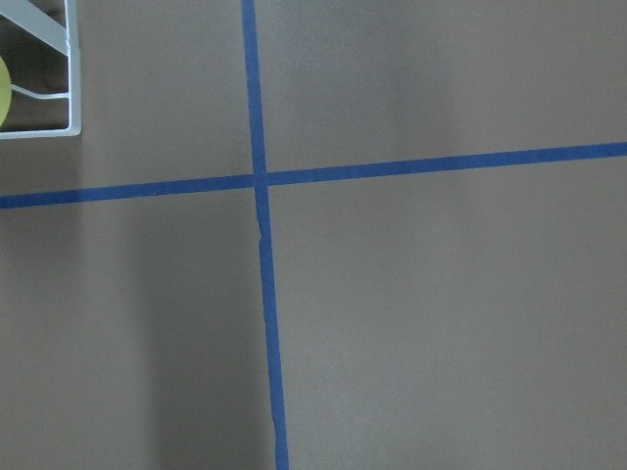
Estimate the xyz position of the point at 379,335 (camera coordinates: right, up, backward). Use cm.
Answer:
(4.9, -7.7, -34.0)

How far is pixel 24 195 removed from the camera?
0.348 m

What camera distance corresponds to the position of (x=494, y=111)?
1.102ft

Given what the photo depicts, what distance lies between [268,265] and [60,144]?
0.185 metres

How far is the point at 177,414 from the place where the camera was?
34.5 cm

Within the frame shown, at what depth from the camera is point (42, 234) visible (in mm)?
348

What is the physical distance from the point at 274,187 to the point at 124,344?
0.166m

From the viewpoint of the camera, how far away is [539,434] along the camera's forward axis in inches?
13.27

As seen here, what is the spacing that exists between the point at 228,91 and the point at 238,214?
3.68 inches

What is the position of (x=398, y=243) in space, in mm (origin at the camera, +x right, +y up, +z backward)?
(62, -7, -339)

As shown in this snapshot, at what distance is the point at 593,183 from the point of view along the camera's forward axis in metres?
0.334

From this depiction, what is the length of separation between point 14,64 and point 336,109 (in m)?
0.249

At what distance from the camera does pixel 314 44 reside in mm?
340

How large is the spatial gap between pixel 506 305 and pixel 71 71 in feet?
1.203

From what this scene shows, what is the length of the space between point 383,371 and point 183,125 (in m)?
0.239

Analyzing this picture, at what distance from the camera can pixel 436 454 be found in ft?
1.114

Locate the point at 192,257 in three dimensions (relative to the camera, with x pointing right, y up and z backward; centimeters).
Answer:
(-9.3, -1.8, -34.4)

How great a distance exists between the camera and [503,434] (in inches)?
13.31
